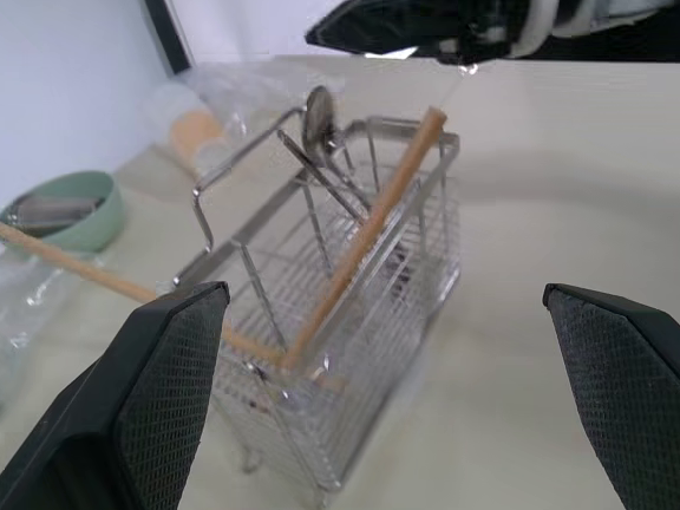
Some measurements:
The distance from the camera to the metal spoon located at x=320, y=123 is 11.6 inches.
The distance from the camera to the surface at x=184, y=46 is 36.4 inches.
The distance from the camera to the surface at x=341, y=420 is 11.2 inches.
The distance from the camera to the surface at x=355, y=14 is 8.8 inches.
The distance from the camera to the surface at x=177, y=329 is 3.0 inches.
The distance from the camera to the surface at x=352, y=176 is 13.3 inches.
